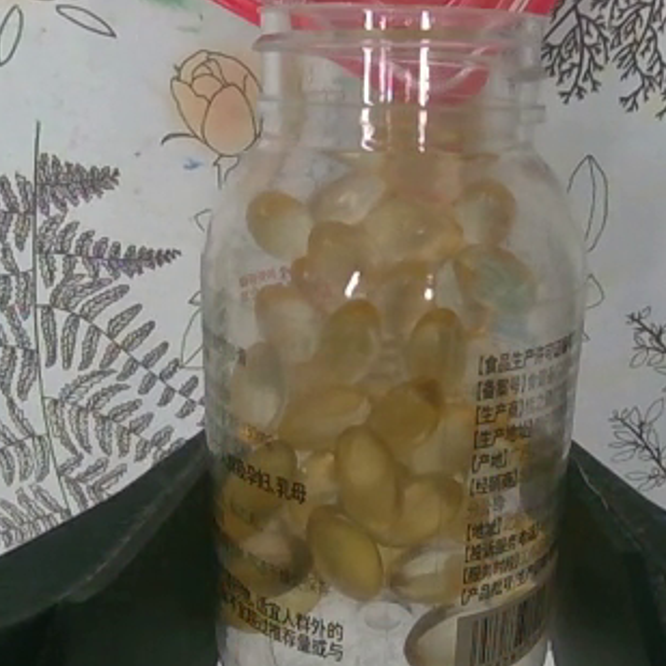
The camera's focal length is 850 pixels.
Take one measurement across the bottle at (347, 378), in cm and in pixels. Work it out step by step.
Real size ~ 4.8 cm
Edges: (205, 378), (576, 378)
Apparent size = 576 - 205 = 371 px
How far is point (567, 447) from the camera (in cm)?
11.6
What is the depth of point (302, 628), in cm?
10.4
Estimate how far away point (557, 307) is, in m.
0.10
